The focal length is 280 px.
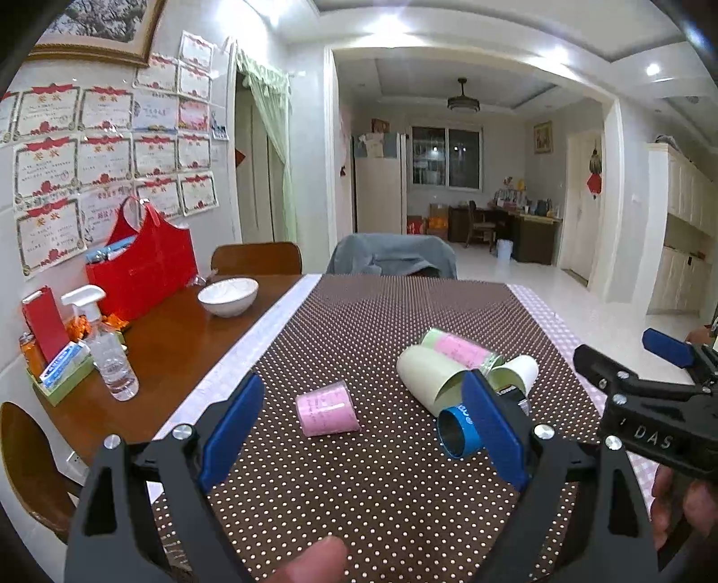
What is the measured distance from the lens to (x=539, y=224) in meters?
3.300

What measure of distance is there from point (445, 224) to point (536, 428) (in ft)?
16.575

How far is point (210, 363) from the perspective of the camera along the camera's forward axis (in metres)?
0.478

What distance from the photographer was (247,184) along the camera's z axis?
220.8cm

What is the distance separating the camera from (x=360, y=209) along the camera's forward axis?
12.887 feet

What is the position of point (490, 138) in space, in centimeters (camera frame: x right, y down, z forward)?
(242.6, -305.3, 410.7)

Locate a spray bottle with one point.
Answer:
[107,350]

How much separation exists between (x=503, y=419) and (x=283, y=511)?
274 mm

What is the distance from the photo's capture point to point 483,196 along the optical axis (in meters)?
4.600

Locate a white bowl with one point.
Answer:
(227, 295)

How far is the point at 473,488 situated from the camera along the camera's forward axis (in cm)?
24.5

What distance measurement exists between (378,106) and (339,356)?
504.1 centimetres

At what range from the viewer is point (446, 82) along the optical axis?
298.9 cm

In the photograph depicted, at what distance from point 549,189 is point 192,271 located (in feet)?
15.571

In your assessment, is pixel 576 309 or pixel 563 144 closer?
pixel 576 309

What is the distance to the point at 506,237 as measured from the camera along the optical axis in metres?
3.937

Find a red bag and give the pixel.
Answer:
(142,265)

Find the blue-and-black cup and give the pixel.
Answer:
[459, 434]

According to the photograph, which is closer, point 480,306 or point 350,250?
point 480,306

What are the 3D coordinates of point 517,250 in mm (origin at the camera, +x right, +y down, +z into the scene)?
(2317, -747, 3566)

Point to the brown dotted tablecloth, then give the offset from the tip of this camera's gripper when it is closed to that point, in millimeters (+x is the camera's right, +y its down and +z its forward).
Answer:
(382, 484), offset (24, 173, 133)

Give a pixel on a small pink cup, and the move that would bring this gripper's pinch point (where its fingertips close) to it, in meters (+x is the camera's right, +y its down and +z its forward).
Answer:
[327, 408], offset (-0.040, 0.095, 0.183)
